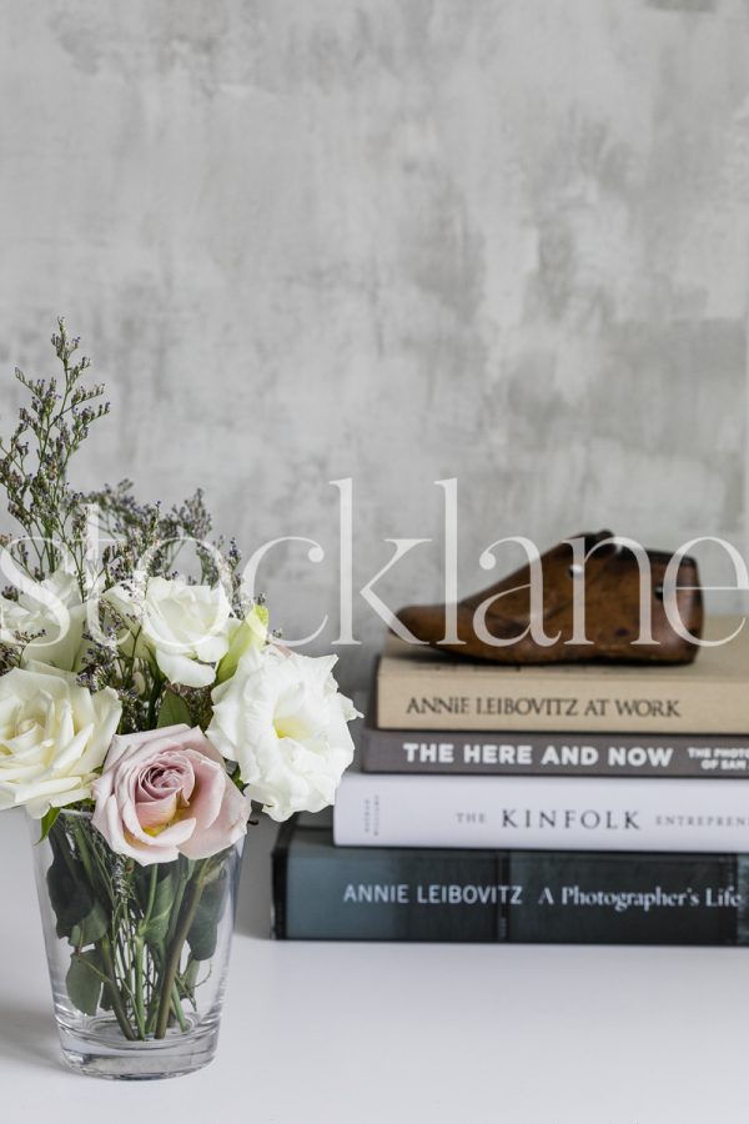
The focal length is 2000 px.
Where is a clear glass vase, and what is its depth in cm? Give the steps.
Location: (132, 951)
Edge pixels: (88, 816), (167, 1075)
Span in the image = √((167 − 88)² + (1075 − 816)²) = 271 px
True span ≈ 12.0 cm
Depth = focal length × true span / span in the image = 2000 × 12.0 / 271 = 88.6 cm
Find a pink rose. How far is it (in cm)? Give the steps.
Location: (167, 797)
Edge pixels: (97, 778), (247, 818)
Span in the image = √((247 − 97)² + (818 − 778)²) = 155 px
True span ≈ 6.5 cm
Depth = focal length × true span / span in the image = 2000 × 6.5 / 155 = 83.9 cm
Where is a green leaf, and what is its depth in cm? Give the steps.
Location: (70, 888)
Edge pixels: (55, 824), (80, 934)
Span in the image = √((80 − 55)² + (934 − 824)²) = 113 px
True span ≈ 5.0 cm
Depth = focal length × true span / span in the image = 2000 × 5.0 / 113 = 88.5 cm
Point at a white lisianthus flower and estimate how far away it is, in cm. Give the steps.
Location: (285, 729)
Edge pixels: (262, 648), (306, 811)
Span in the image = √((306 − 262)² + (811 − 648)²) = 169 px
True span ≈ 7.1 cm
Depth = focal length × true span / span in the image = 2000 × 7.1 / 169 = 84.0 cm
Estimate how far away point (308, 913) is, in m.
1.06
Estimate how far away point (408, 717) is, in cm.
108.5
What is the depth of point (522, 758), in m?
1.08
